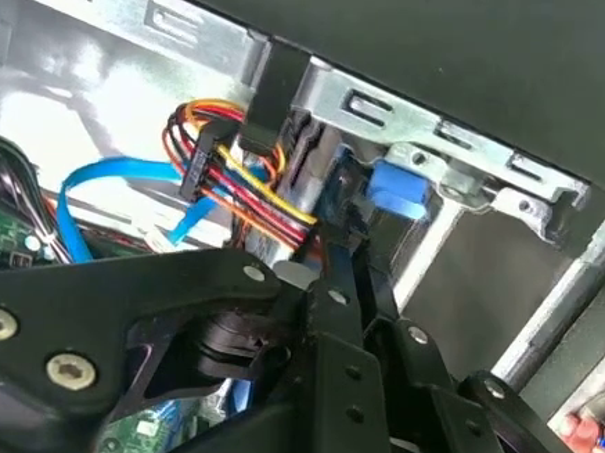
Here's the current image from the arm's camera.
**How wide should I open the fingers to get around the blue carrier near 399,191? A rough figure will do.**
18 mm

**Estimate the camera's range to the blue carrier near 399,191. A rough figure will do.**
153 mm

